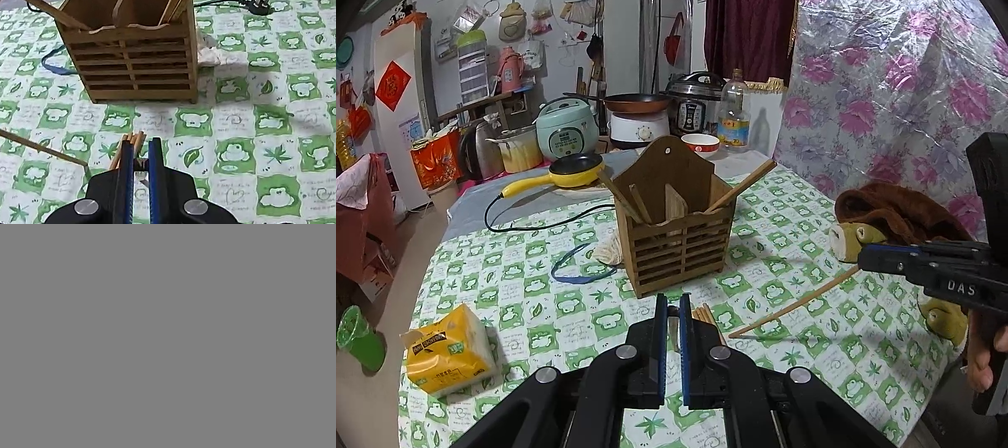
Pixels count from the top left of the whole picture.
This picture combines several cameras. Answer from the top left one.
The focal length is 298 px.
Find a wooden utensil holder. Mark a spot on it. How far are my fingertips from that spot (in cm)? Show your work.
Where the fingertips would meet: at (144, 155), depth ≈ 12.9 cm
Wooden utensil holder: at (136, 49), depth ≈ 32.1 cm
Ahead = object depth − fingertip depth = 32.1 − 12.9 = 19.2 cm
Right of the fingertips ≈ -0.6 cm
Down from the fingertips ≈ -6.2 cm
Straight-line distance = √(ahead² + right² + down²) = √(19.2² + (-0.6)² + (-6.2)²) = 20.2 cm
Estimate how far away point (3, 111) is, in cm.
42.3
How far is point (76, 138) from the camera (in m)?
0.358
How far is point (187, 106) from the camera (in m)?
0.361
